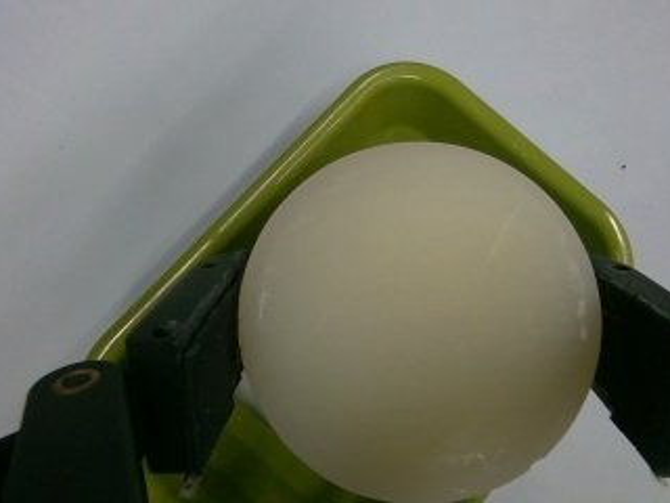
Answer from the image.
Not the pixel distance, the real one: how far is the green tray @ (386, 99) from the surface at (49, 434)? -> 10.8 cm
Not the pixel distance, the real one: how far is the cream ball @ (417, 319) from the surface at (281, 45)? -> 12.6 cm
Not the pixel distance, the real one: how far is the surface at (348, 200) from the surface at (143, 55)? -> 12.0 cm
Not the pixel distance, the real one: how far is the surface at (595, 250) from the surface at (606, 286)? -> 4.6 cm
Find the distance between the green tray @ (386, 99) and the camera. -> 12.8 cm
